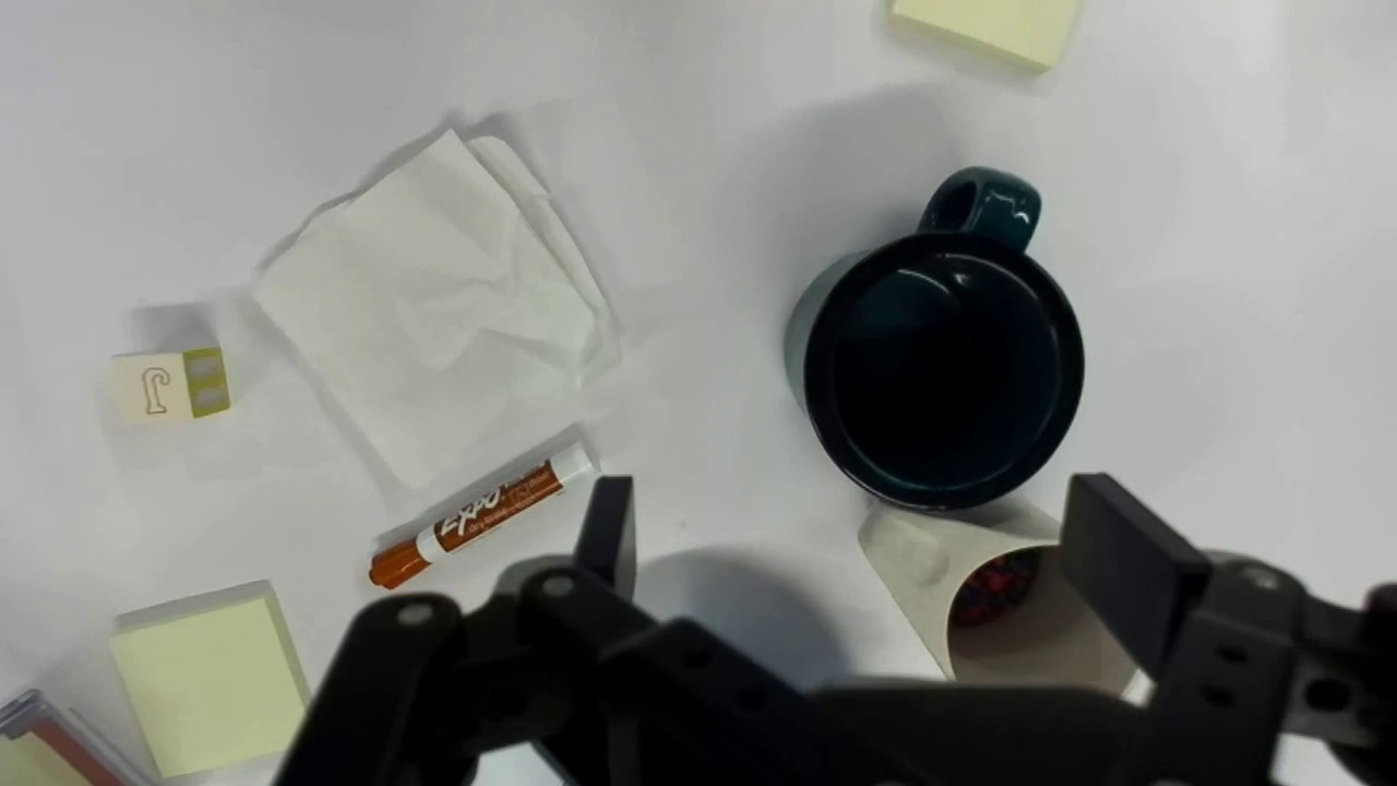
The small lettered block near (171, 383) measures 3cm across.
